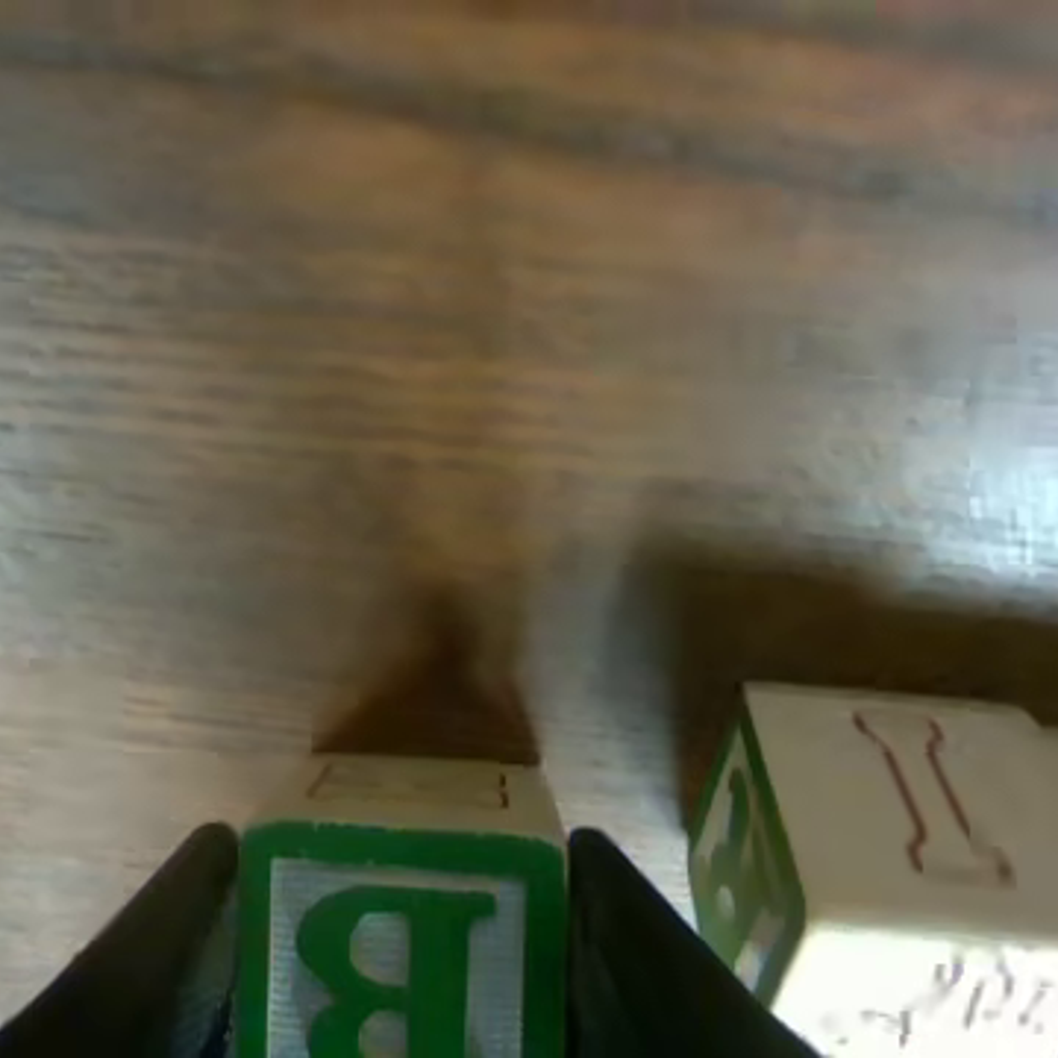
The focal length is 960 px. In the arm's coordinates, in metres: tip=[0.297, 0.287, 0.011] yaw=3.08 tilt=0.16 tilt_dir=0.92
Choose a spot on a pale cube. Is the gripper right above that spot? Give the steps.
Pale cube: at (918, 912)
Going straight down, the gripper lands at: (395, 875)
Error right in the image ≈ 0.044 m
Error up in the image ≈ 0.013 m, ignoring height (the point only appears below the landing spot because of the viewpoint)
Image right, in the arm's axes = (cos(yaw), sin(yaw)) = (cos(3.08), sin(3.08)) = (-0.998, 0.062)
Image up, in the arm's axes = (-sin(yaw), cos(yaw)) = (-0.062, -0.998)
Move = error right * image right + error up * image up = 0.044 * (-0.998, 0.062) + 0.013 * (-0.062, -0.998) = (-0.045, -0.010) m
Target = tip + move = (0.297, 0.287) + (-0.045, -0.010) = (0.252, 0.277) m
Length of the move = sqrt((-0.045)^2 + (-0.010)^2) = 0.046 m
Lined up (within 0.02 m)? 0.046 >= 0.02, so no
